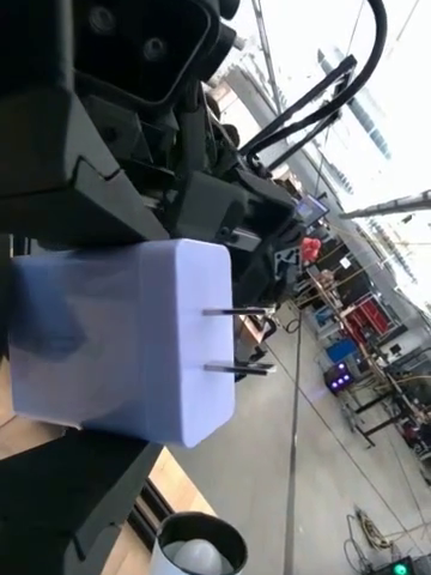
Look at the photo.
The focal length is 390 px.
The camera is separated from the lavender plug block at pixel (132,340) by 0.09 m.
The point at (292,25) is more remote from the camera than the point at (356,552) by 1.02 m.
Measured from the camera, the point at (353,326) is 5.66 m away.
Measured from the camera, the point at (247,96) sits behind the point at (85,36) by 4.73 m.
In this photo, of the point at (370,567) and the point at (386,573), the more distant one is the point at (370,567).
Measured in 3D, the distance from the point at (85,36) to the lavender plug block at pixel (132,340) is 0.11 m.
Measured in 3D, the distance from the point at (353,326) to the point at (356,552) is 3.02 m.
